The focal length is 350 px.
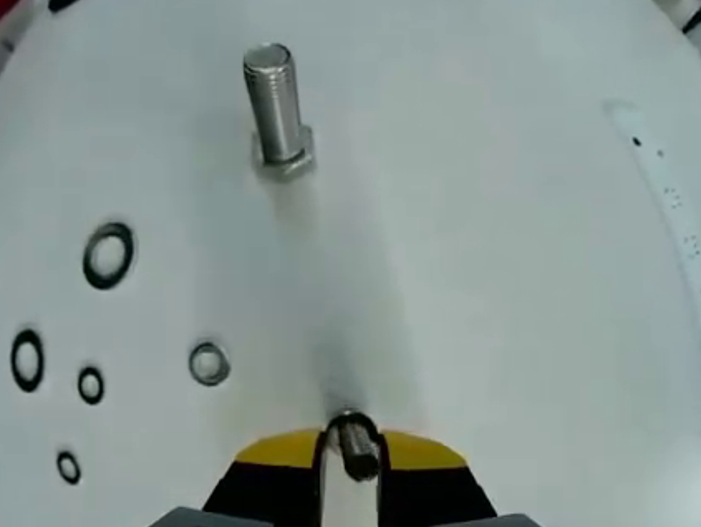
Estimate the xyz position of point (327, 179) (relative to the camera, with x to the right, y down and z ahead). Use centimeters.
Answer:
(-1.1, -4.0, 16.6)

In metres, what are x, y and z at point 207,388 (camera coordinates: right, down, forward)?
(-0.060, 0.053, 0.134)

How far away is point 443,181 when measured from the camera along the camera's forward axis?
6.70 inches

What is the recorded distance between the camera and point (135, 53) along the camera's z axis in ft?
0.640

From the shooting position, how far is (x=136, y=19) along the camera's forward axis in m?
0.211

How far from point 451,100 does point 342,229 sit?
0.109m

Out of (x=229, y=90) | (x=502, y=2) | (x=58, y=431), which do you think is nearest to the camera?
(x=58, y=431)

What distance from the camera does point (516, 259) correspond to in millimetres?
160

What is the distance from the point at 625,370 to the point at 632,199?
0.378 ft

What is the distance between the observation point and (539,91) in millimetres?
201

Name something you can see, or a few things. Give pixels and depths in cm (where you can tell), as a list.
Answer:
- small bolt [358,446]
- large steel bolt [277,110]: 12.4 cm

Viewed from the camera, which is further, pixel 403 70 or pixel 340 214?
pixel 403 70

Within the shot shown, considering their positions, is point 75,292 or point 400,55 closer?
point 75,292

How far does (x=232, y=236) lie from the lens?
0.155 meters

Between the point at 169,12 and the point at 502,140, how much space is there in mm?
279

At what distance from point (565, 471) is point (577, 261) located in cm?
11.1

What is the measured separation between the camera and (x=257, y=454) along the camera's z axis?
0.266ft

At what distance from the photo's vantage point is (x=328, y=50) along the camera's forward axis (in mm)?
197
